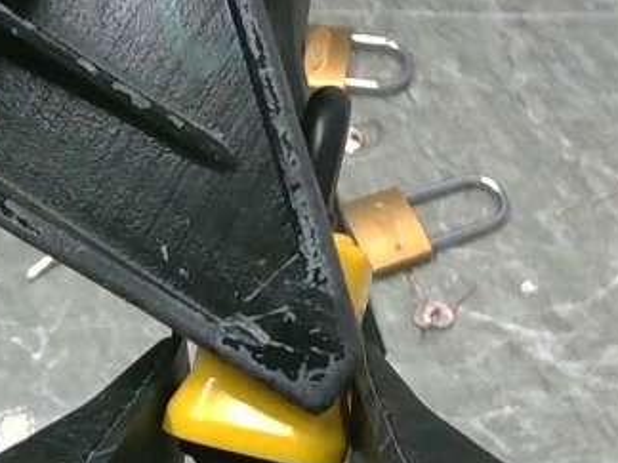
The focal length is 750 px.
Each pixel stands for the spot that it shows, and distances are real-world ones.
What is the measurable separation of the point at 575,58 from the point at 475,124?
11.2 cm

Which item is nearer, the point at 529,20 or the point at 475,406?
the point at 475,406

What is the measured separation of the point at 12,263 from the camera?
505 millimetres

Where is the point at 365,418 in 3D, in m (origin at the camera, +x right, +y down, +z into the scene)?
(0.008, 0.026, 0.104)

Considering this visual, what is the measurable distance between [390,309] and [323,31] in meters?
0.247

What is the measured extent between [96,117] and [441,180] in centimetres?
45.0

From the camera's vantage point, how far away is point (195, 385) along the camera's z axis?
0.368ft

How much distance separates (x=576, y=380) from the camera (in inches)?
18.05

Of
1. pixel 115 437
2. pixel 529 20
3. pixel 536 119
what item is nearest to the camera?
pixel 115 437

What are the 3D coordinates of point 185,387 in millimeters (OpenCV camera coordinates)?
(-19, 24, 113)

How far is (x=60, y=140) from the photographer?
0.112 meters

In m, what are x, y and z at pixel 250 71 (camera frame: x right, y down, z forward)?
(-0.009, -0.024, 0.112)

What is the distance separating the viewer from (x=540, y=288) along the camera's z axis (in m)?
0.494

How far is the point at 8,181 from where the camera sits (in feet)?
0.364

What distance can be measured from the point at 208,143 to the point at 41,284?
16.62 inches

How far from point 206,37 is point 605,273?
446 millimetres

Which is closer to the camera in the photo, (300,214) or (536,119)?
(300,214)

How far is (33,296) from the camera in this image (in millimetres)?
490

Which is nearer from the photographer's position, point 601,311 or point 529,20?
point 601,311

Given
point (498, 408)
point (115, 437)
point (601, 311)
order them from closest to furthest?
point (115, 437), point (498, 408), point (601, 311)

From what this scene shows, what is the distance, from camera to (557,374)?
0.461m

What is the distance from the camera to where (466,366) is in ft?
1.520

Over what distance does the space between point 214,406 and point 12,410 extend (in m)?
0.386
